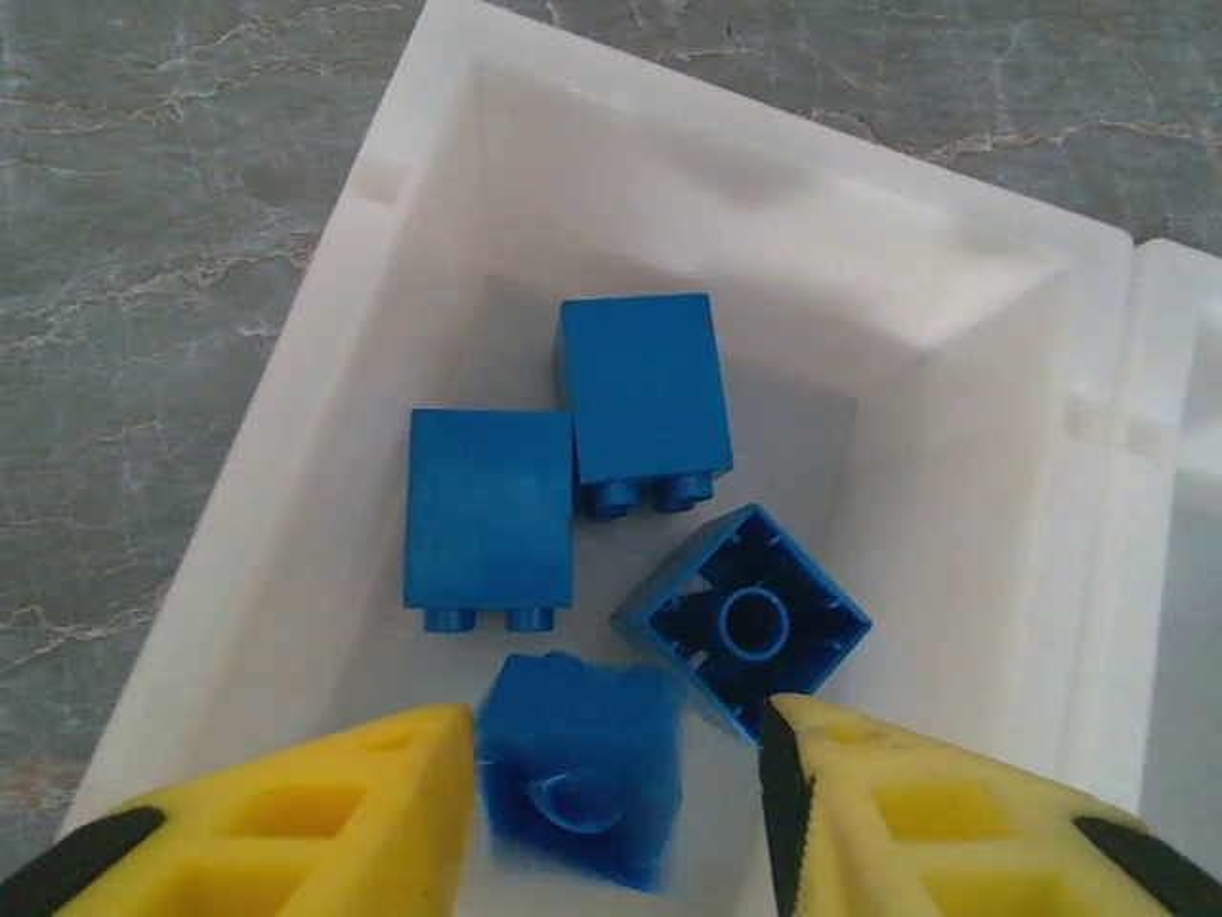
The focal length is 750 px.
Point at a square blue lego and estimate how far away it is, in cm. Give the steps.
Position in the image: (489, 478)
Edges: (487, 411), (487, 608)
Apparent span = 608 - 411 = 197 px
Real span ~ 3.8 cm
Depth = focal length * real span / apparent span = 750 * 3.8 / 197 = 14.5 cm
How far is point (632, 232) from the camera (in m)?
0.141
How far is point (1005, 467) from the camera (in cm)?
12.1
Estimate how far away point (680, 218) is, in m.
0.134
